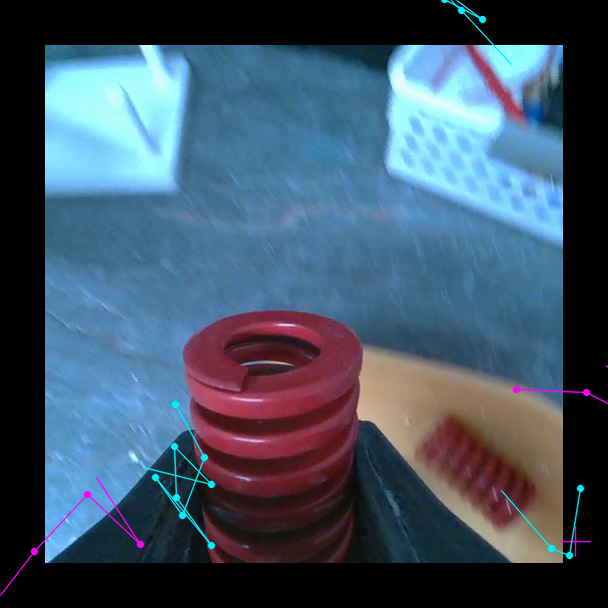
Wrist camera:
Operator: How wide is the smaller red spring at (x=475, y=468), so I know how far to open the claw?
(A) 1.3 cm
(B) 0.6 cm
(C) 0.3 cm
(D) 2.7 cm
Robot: D
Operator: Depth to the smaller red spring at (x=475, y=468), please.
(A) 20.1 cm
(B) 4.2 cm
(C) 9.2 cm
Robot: A
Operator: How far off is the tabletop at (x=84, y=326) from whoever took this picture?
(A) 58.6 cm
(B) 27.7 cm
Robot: B
